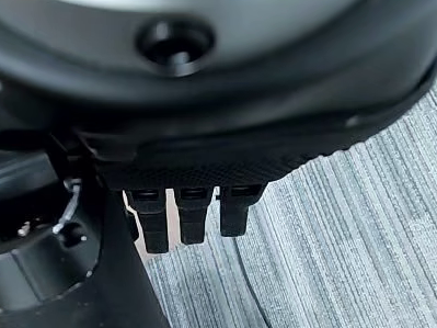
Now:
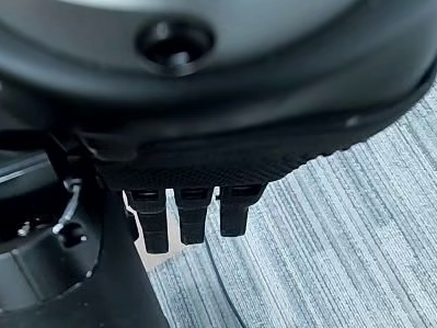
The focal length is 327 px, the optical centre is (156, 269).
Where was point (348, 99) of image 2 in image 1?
on the gripper
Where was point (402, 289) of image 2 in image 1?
[429, 285]
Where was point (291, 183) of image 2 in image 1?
[325, 167]
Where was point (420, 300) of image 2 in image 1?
out of view
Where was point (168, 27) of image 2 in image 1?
on the gripper
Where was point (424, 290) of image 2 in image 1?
out of view
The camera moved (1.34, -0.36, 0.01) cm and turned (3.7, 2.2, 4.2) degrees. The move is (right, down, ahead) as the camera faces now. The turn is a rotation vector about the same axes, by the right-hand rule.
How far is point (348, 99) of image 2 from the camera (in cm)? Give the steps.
Same point in image 1: it moves with the camera, so can't triangulate
Depth by eye ≈ 4.4 cm
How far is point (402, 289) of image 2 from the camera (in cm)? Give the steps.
Same point in image 1: (429, 285)
Lens distortion: small
Without the rotation = (429, 285) rotated by (-3.7, -2.2, -4.2) degrees = (410, 286)
Disparity in x = 410 - 402 = 8 px, too small to triangulate
Depth by eye ≈ 48.2 cm
